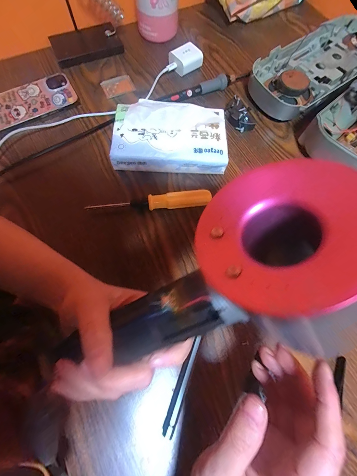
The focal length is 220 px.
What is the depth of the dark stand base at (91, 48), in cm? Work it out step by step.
Opposite edges: (53, 53), (118, 36)
Actual size ≈ 11.9 cm
Size in the image = √((118 − 53)² + (53 − 36)²) = 67 px
Depth = focal length × actual size ÷ size in the image = 220 × 11.9 ÷ 67 = 39.1 cm
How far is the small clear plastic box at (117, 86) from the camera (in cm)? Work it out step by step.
Opposite edges: (103, 91), (132, 82)
Actual size ≈ 5.1 cm
Size in the image = √((132 − 103)² + (91 − 82)²) = 30 px
Depth = focal length × actual size ÷ size in the image = 220 × 5.1 ÷ 30 = 37.4 cm
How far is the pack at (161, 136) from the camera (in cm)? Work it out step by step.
Opposite edges: (112, 133), (226, 139)
Actual size ≈ 15.7 cm
Size in the image = √((226 − 112)² + (139 − 133)²) = 114 px
Depth = focal length × actual size ÷ size in the image = 220 × 15.7 ÷ 114 = 30.3 cm
